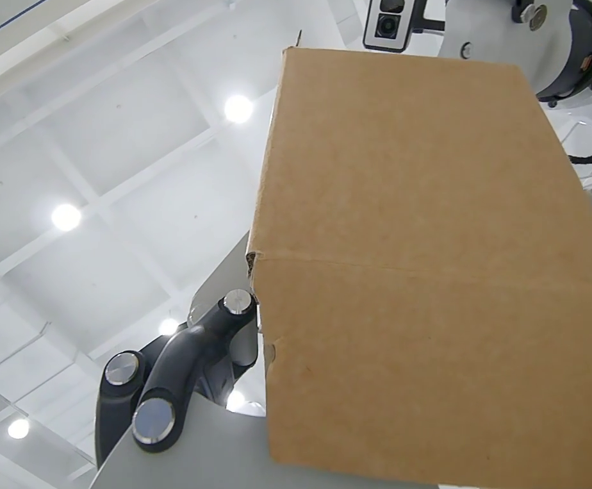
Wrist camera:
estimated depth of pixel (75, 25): 2.39 meters.
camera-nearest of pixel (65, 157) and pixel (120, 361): Pixel (120, 361).
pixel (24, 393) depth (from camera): 3.85 meters.
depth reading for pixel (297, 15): 2.76 meters.
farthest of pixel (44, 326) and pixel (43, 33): Pixel (44, 326).
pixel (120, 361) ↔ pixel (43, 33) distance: 3.52 meters.
